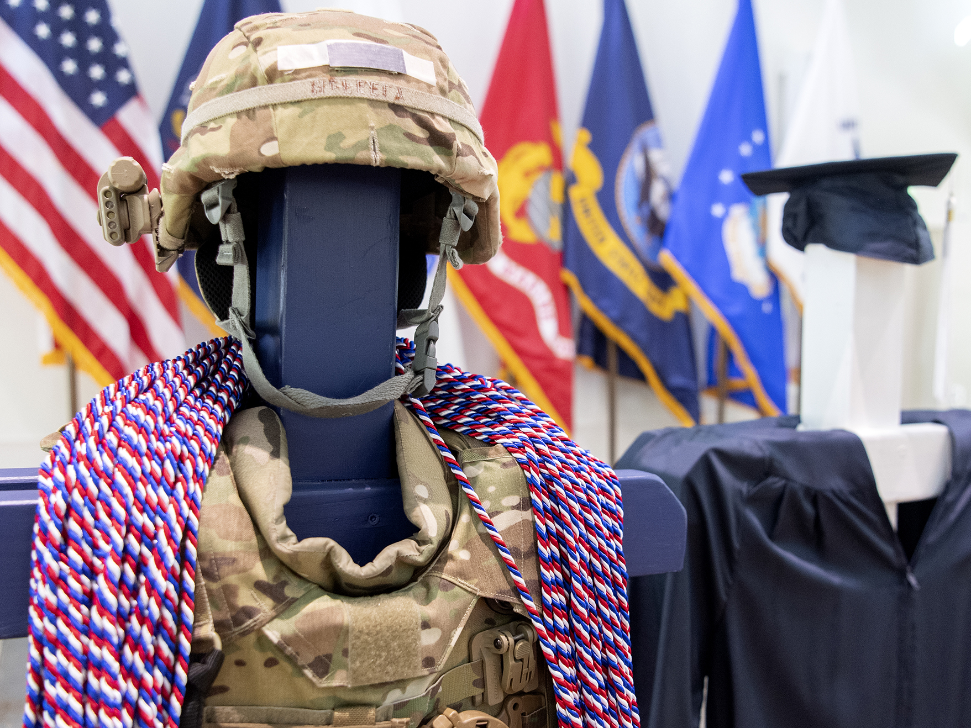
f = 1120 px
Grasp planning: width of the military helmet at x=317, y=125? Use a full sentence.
The width across the military helmet at x=317, y=125 works out to 0.27 metres.
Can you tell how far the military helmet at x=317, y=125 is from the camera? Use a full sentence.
The depth of the military helmet at x=317, y=125 is 0.73 metres.
